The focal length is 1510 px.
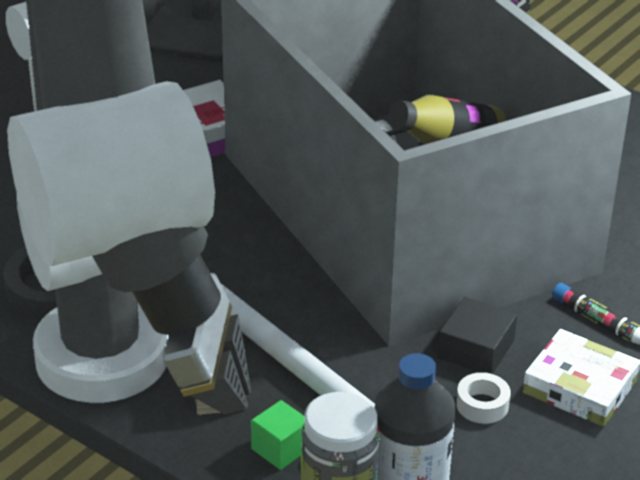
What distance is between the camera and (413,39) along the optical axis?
5.864ft

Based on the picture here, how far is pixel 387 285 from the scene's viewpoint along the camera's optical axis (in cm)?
146.1

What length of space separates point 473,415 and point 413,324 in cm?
12.9

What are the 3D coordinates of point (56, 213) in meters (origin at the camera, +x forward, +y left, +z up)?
(0.920, 0.160, 0.016)

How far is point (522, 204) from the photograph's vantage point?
4.846 feet

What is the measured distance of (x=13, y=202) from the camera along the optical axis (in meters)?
1.683

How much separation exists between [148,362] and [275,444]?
6.30 inches

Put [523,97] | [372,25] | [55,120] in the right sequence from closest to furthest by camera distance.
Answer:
[55,120] < [523,97] < [372,25]

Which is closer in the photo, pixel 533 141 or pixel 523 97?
pixel 533 141

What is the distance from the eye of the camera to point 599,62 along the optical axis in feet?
12.099

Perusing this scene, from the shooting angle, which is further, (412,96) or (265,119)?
(412,96)

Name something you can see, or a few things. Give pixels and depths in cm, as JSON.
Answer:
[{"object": "bottle", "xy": [442, 117], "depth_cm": 157.4}, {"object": "box", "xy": [477, 336], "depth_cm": 145.6}]

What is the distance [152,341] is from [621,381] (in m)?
0.445

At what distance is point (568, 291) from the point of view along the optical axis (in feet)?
5.057

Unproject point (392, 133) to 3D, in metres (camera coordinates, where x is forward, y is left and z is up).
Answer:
(1.626, -0.078, 0.114)

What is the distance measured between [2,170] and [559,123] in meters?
0.660

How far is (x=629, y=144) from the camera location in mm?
1794

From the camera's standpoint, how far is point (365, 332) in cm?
151.4
